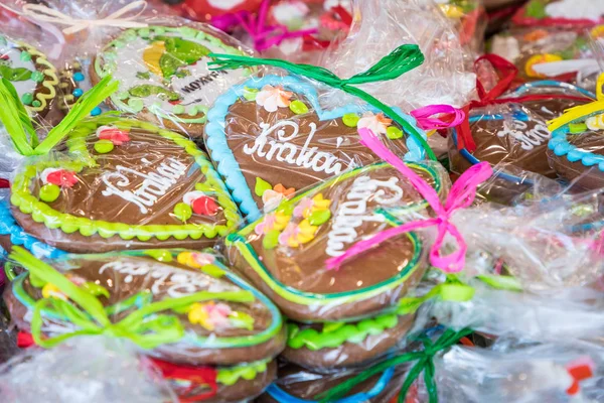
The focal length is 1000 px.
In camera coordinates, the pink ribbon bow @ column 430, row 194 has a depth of 48.4 cm.
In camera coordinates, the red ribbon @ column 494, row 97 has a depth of 63.4 cm.
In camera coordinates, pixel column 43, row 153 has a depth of 52.4 cm.
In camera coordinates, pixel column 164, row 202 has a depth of 51.7 cm.
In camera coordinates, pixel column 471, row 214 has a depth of 48.7 cm.
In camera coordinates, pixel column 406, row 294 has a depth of 46.7 cm.
